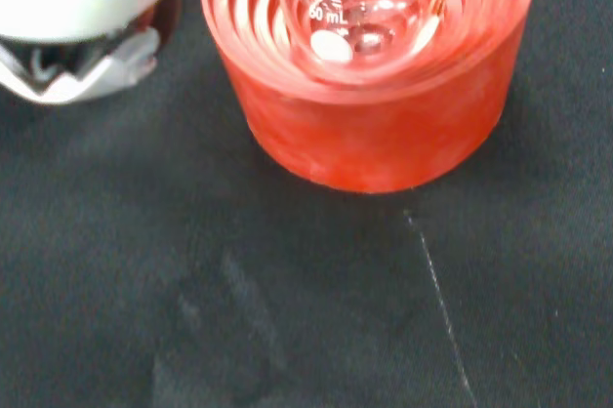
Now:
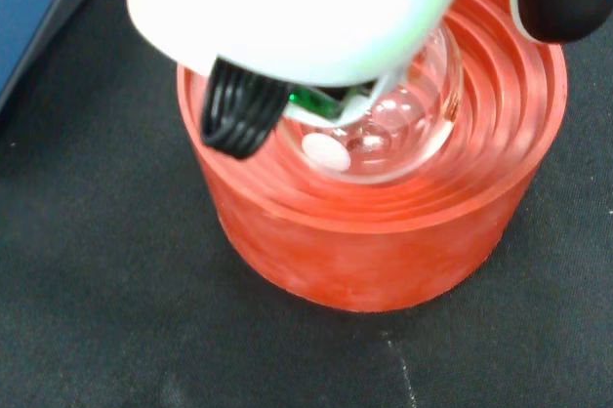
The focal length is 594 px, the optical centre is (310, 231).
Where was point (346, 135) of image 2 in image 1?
[347, 33]
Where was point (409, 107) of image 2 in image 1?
[405, 2]
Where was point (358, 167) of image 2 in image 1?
[360, 61]
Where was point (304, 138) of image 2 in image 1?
[311, 36]
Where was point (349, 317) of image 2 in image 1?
[366, 200]
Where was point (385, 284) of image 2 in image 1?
[391, 162]
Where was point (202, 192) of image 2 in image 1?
[235, 105]
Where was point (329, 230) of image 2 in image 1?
[335, 106]
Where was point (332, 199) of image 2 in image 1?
[340, 86]
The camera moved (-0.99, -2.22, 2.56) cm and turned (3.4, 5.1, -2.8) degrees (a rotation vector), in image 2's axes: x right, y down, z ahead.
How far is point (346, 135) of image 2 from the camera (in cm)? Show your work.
In image 1: (347, 33)
Lens distortion: small
With the camera's turn undone = (347, 33) rotated by (-3.4, -5.1, 2.8) degrees = (302, 73)
Disparity in y = 73 - 135 = -62 px
Pixels from centre = 73 - 231 = -158 px
Depth = (focal length × move down - pixels from centre × move ahead) / disparity = (594 × (-2.22) - (-158) × 2.56) / (-62) = (-1318.68 - (-404.48)) / (-62) = -914.2 / (-62) = 14.7 cm
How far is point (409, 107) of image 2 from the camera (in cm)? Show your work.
In image 1: (405, 2)
Lens distortion: small
With the camera's turn undone = (405, 2) rotated by (-3.4, -5.1, 2.8) degrees = (360, 47)
Disparity in y = 47 - 107 = -60 px
Pixels from centre = 47 - 231 = -184 px
Depth = (focal length × move down - pixels from centre × move ahead) / disparity = (594 × (-2.22) - (-184) × 2.56) / (-60) = (-1318.68 - (-471.04)) / (-60) = -847.64 / (-60) = 14.1 cm
